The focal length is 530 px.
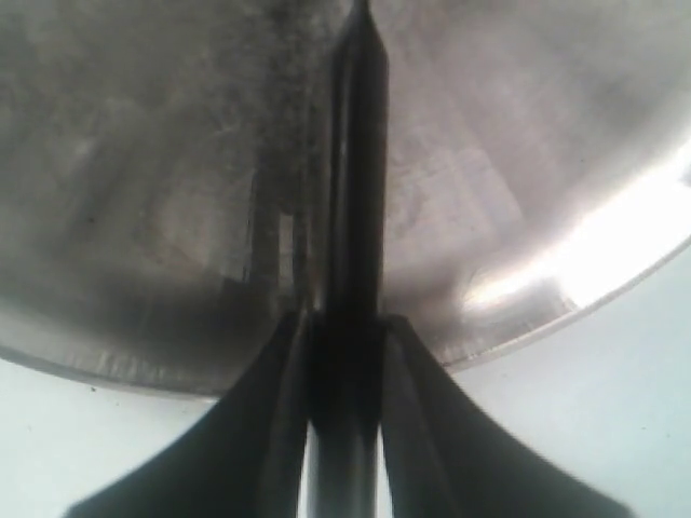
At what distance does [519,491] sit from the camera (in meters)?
0.059

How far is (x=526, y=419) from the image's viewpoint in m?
0.172

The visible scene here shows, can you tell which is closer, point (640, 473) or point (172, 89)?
point (172, 89)

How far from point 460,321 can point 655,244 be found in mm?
59

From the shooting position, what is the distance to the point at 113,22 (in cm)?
11.1

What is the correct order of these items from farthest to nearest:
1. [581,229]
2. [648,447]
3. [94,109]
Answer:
[648,447] → [581,229] → [94,109]

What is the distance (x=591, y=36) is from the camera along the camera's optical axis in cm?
12.4

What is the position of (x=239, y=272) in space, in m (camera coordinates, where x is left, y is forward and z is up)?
(0.027, 0.136, -0.009)

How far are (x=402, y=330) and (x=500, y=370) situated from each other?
0.222 ft

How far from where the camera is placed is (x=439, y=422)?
0.253 ft

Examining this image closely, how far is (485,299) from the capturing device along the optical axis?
149 mm

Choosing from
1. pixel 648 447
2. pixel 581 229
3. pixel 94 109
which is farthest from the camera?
pixel 648 447

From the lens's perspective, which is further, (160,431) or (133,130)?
(160,431)

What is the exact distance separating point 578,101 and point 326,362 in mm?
87

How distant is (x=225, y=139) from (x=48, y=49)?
4.0 centimetres

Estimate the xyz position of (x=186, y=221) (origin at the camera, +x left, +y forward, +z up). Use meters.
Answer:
(0.038, 0.129, 0.003)

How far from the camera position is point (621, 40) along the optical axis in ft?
0.411

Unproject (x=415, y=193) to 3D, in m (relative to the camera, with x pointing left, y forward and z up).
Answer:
(-0.018, 0.135, 0.011)

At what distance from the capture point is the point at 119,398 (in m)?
0.150

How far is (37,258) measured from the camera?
0.419ft

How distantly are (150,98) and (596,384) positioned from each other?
0.505 ft

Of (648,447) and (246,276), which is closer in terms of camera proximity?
(246,276)

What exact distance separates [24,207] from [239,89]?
57 millimetres
